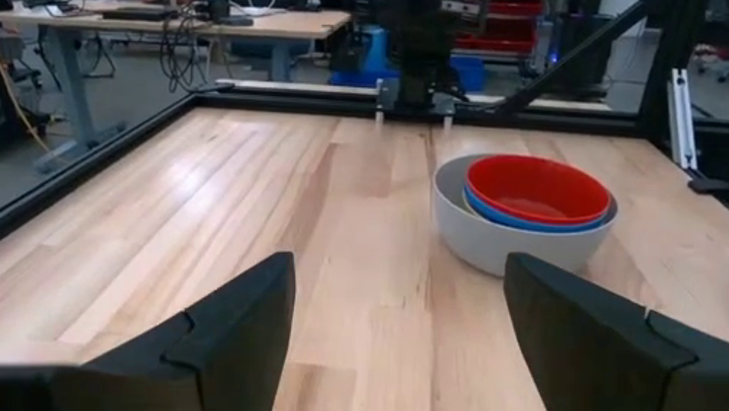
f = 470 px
Using depth, how far is pixel x=674, y=121 from pixel x=301, y=40? Measure in inches. A rough figure will do. Return JSON.
=> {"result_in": 69}
What is the distance between the camera and pixel x=301, y=40? Measure in inches. A rough figure will do. Return JSON.
=> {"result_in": 84}
Of pixel x=122, y=12 and pixel x=392, y=314, which sits deeper in the scene? Return JSON.
=> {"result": "pixel x=122, y=12"}
How far apart are pixel x=122, y=12 and pixel x=197, y=34 in real space, point to point? Measure in inches. A rough figure will do. Return JSON.
=> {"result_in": 17}
